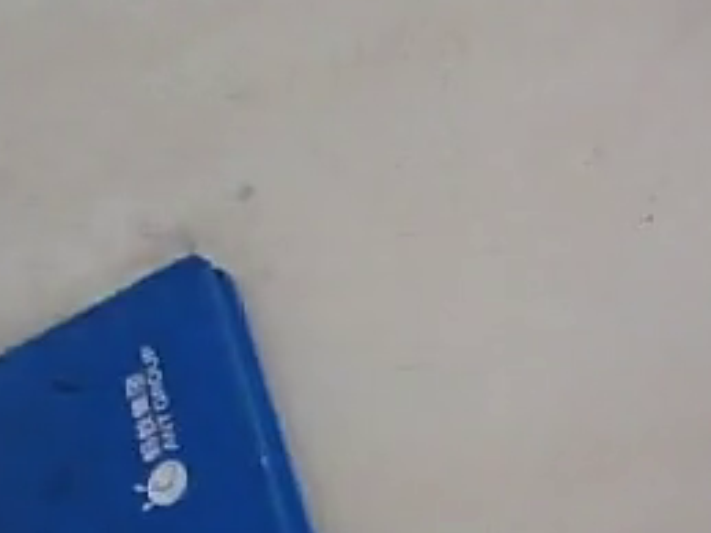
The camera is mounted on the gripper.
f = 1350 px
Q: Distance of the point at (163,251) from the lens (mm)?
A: 322 millimeters
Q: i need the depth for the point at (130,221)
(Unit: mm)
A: 330 millimeters
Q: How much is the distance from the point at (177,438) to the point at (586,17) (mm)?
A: 127 millimeters
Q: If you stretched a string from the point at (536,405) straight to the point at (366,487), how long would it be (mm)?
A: 39 millimeters
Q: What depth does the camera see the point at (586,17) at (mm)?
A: 298 millimeters
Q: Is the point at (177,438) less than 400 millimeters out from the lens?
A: yes
